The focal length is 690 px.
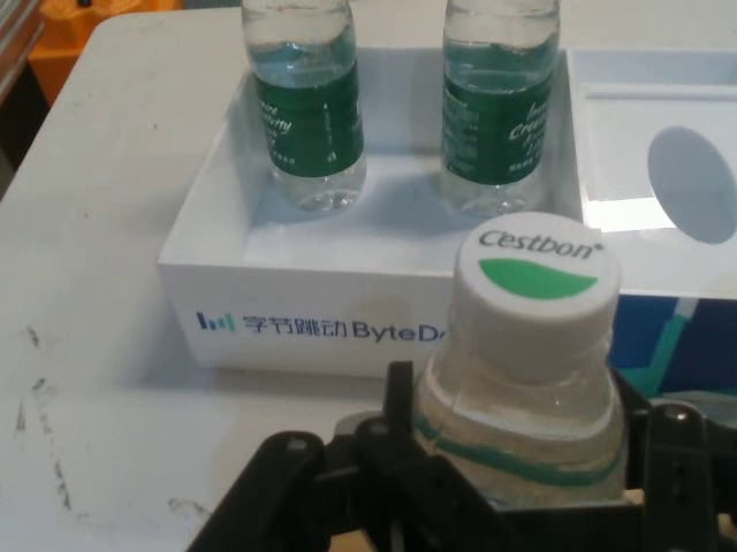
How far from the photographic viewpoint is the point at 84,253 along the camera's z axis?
43.5 centimetres

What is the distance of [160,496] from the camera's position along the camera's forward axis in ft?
1.051

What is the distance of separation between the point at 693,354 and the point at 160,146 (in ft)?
1.237

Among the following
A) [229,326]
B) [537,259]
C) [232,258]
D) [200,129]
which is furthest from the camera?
[200,129]

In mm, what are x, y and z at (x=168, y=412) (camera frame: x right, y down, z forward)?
(-101, 69, 351)

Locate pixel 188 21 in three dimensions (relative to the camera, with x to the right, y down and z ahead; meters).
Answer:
(-0.164, -0.231, 0.638)

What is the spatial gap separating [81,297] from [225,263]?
0.478ft

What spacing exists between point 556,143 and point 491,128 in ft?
0.183

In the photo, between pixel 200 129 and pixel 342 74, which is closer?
pixel 342 74

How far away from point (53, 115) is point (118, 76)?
0.065m

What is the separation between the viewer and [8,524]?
0.315 metres

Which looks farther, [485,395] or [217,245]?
[217,245]

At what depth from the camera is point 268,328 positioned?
0.338 metres

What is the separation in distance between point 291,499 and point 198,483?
221 mm

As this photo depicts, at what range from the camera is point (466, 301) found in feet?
0.462

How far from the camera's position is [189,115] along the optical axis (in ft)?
1.753

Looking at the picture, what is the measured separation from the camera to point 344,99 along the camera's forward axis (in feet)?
1.286

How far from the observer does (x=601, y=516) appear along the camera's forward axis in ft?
0.363

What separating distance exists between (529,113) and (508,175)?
0.040 m

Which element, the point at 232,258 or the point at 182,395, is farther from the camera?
the point at 232,258

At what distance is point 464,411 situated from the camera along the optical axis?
14.9 cm

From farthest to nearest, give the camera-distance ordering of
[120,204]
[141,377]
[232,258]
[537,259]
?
[120,204] → [232,258] → [141,377] → [537,259]

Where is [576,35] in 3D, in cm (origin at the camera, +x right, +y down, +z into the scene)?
(17.2, -20.1, 58.6)
